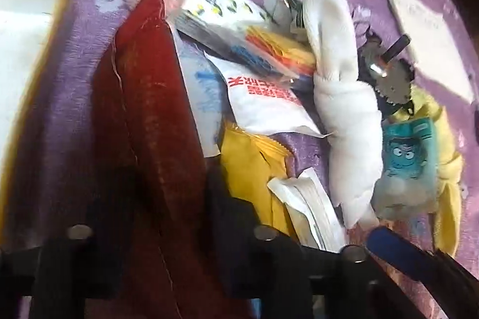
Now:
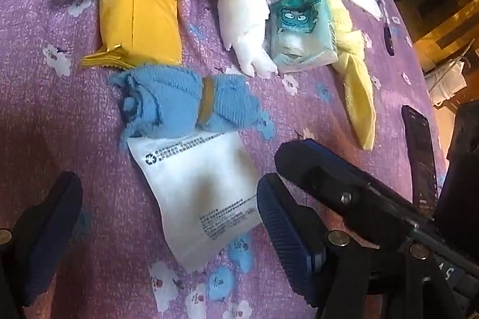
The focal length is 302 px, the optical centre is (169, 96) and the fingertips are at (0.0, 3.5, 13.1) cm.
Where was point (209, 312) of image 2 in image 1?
out of view
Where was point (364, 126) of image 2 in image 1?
[447, 253]
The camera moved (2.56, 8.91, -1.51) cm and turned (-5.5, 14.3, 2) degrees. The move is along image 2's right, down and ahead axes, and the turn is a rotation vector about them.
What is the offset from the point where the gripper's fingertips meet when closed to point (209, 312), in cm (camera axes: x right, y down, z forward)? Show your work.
Same point in image 1: out of view, so can't triangulate
Depth by eye ≈ 13.1 cm
Right of the camera ≈ 2.2 cm
Down from the camera ≈ 11.6 cm
Offset = (right, down, depth) − fingertips = (2.2, 11.6, 13.1) − (0.0, 3.5, 13.1) = (2.2, 8.1, 0.0) cm
Between the fingers? no
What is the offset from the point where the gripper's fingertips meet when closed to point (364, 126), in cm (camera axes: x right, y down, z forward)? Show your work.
Same point in image 1: (447, 253)
Lens distortion: too large to triangulate
Depth by eye ≈ 24.1 cm
Right of the camera ≈ 18.5 cm
Down from the camera ≈ 2.9 cm
Offset = (right, down, depth) − fingertips = (18.5, 2.9, 24.1) − (0.0, 3.5, 13.1) = (18.5, -0.6, 11.0) cm
Between the fingers? no
